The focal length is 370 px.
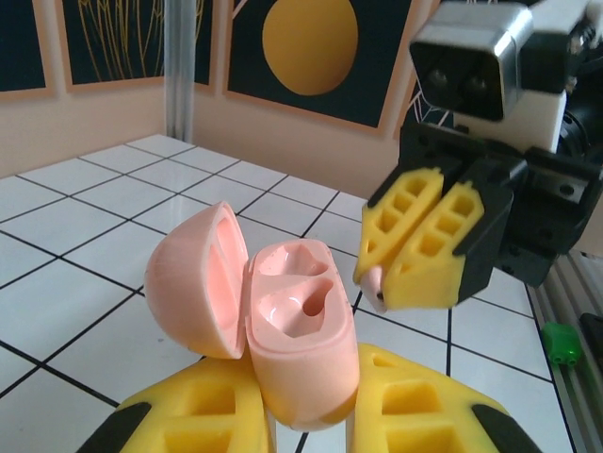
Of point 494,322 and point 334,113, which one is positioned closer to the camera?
point 494,322

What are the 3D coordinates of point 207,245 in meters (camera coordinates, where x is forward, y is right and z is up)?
(0.070, -0.017, -0.003)

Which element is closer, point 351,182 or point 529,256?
point 529,256

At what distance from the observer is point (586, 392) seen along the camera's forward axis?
1.203ft

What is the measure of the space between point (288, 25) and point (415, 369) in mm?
700

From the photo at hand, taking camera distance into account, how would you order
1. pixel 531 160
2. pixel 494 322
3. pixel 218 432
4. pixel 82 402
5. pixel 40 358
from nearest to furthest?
1. pixel 218 432
2. pixel 531 160
3. pixel 82 402
4. pixel 40 358
5. pixel 494 322

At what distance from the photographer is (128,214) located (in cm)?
48.0

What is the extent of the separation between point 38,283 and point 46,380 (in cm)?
11.8

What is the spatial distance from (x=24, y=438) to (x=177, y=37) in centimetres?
69.0

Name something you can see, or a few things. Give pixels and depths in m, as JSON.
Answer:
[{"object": "lid", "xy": [200, 283], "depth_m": 0.062}, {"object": "pink charging case", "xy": [301, 326], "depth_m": 0.076}]

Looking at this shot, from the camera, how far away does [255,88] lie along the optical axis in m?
0.721

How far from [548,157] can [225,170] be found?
1.816 ft

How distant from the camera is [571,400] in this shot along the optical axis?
0.357m

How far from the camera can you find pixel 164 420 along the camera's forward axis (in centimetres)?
6.0

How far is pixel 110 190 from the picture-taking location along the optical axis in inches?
20.79

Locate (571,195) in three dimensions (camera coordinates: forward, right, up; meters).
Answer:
(0.169, 0.125, 0.015)

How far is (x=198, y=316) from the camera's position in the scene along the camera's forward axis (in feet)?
0.205

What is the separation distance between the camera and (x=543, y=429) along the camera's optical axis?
1.005 feet
